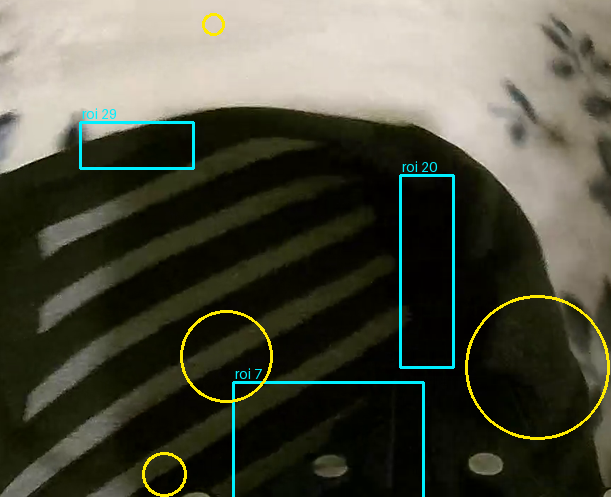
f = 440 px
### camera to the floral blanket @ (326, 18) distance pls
Around 0.231 m.

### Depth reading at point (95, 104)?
About 0.204 m.

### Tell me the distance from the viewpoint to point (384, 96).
Depth: 0.224 m.

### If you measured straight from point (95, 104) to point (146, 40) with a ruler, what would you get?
0.045 m

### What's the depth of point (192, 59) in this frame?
Around 0.215 m.

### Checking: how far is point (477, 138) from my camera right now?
About 0.226 m.

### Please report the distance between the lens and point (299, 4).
About 0.231 m.

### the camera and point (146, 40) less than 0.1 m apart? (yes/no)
no

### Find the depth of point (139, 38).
Estimated at 0.214 m.

